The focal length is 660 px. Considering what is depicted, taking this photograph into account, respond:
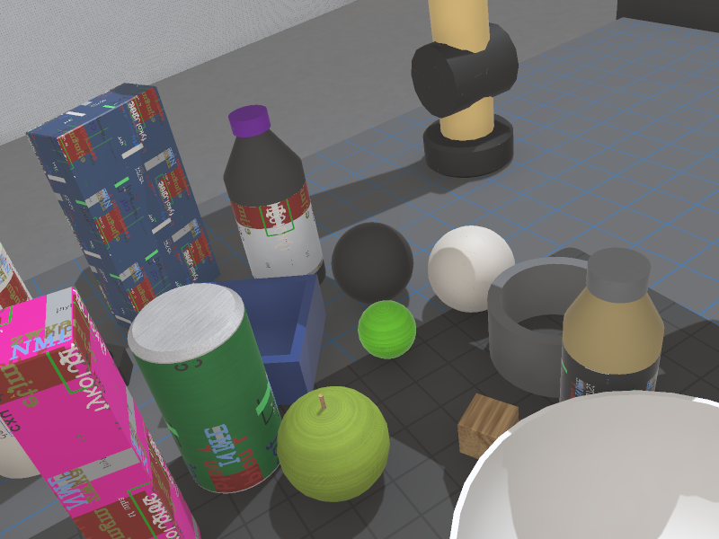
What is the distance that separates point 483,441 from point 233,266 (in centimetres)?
31.7

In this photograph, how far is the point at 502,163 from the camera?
686 millimetres

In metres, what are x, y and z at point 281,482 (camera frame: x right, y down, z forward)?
(-0.049, 0.134, 0.413)

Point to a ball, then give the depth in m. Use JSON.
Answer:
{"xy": [372, 262], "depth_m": 0.499}

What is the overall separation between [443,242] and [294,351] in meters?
0.140

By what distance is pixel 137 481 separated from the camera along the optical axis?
30.0 centimetres

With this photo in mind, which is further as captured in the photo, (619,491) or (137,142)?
(137,142)

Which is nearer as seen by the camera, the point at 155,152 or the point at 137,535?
the point at 137,535

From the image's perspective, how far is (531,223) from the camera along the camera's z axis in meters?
0.604

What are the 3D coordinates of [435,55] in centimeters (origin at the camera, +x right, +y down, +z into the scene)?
(7.3, -20.5, 62.8)

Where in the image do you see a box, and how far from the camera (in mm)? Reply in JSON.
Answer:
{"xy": [126, 197], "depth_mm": 504}

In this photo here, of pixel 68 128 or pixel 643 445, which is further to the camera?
pixel 68 128

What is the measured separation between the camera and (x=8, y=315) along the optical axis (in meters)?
0.274

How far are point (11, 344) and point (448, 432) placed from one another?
0.268 meters

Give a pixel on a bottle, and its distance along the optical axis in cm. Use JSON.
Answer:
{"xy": [611, 329], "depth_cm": 33.4}

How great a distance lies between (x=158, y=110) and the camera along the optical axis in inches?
20.13

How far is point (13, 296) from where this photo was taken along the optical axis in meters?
0.401

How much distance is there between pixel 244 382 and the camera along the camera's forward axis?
37.0 centimetres

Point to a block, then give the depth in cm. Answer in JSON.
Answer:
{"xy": [484, 424], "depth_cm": 39.2}

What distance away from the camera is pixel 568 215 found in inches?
23.83

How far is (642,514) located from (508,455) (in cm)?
8.3
